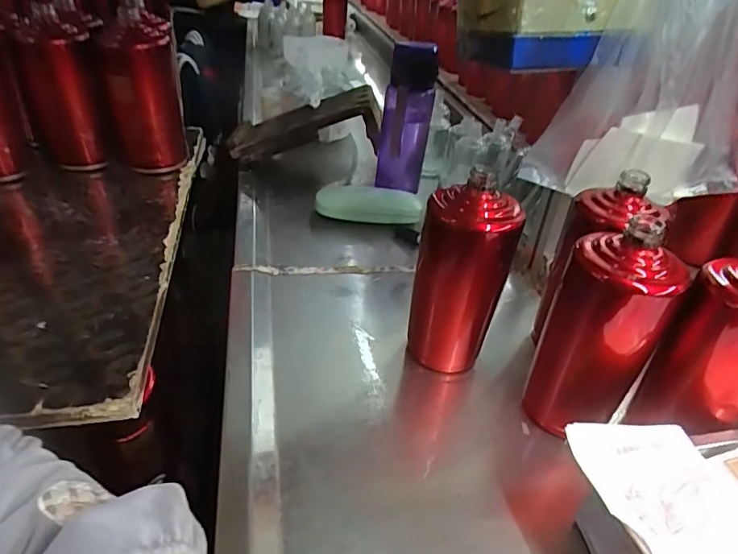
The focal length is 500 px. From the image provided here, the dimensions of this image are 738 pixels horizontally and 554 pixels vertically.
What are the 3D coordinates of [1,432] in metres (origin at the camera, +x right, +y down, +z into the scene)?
(-0.219, 0.092, 0.300)

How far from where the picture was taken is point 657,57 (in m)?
0.46

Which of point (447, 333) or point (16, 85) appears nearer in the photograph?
point (447, 333)

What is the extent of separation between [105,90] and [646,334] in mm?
675

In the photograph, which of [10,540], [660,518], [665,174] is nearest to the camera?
[10,540]

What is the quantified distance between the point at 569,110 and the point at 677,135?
108mm

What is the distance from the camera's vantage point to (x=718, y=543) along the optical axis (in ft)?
1.03

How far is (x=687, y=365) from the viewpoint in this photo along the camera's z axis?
0.40m

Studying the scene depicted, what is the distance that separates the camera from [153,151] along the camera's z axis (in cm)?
69.3

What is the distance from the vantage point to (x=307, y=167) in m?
0.93

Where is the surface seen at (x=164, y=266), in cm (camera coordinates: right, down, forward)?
(-20.7, -1.1, 51.2)

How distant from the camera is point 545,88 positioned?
100.4 centimetres

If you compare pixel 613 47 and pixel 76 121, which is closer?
pixel 613 47

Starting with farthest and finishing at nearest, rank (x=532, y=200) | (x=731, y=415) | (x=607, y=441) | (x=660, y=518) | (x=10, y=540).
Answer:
(x=532, y=200), (x=731, y=415), (x=607, y=441), (x=660, y=518), (x=10, y=540)

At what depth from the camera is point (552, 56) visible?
460 mm

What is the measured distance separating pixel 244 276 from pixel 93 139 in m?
0.32

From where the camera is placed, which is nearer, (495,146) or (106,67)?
(106,67)

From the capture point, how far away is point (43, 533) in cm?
24.4

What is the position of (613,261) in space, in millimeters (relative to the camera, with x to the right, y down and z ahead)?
(186, -12, 384)

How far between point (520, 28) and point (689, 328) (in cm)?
28.6

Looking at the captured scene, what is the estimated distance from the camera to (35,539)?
24.2cm

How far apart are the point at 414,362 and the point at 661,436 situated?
235mm

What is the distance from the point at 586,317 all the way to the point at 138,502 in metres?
0.34
